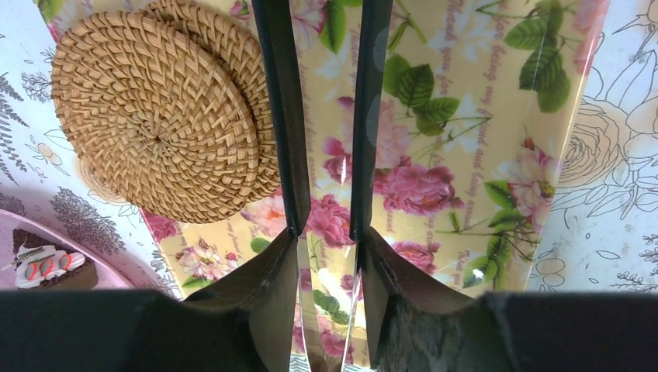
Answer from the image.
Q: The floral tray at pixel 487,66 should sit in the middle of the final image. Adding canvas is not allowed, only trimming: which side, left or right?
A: Left
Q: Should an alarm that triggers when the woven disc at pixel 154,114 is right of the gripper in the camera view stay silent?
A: Yes
